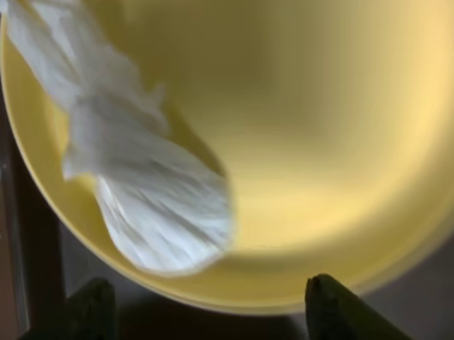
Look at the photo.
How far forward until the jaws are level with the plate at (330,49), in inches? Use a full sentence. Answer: Ignoring sideways offset, the plate at (330,49) is ahead of the fingertips along the tool axis by 3.5 inches.
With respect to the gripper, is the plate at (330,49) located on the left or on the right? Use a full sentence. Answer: To center on the plate at (330,49), the arm must translate right.
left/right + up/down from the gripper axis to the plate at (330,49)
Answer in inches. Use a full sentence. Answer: Aligning the claw with the plate at (330,49) in the tool frame takes 2.0 inches to the right and 1.7 inches up.
